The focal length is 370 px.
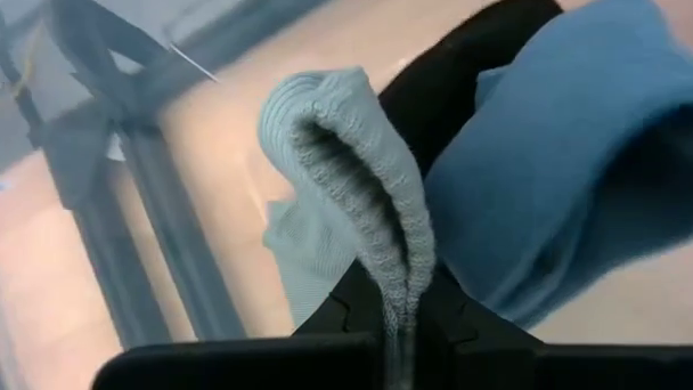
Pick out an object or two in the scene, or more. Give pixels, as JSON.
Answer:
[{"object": "teal-blue cloth", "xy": [579, 152]}, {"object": "ribbed light grey-green cloth", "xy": [363, 185]}]

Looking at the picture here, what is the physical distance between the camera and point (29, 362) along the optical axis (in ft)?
0.937

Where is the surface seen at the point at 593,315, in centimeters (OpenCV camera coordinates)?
(12.7, 6.2, 18.5)

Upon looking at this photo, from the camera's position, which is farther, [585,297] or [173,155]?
[173,155]

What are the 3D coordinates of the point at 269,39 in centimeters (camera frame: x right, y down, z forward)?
(-5.0, -10.1, 24.1)

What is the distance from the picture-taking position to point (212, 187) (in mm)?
248

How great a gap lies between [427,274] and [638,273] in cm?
16.3

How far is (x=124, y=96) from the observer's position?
26.9 centimetres

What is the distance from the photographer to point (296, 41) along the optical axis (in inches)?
9.29

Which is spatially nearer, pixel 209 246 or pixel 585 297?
pixel 585 297

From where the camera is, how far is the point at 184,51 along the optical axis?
25.9 cm

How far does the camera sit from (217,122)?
249 mm

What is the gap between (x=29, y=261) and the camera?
0.954ft

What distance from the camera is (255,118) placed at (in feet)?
0.794

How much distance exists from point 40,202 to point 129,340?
5.21 inches

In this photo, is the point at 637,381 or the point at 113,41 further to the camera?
the point at 113,41

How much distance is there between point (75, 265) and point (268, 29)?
0.224m

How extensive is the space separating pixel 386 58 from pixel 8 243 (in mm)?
328
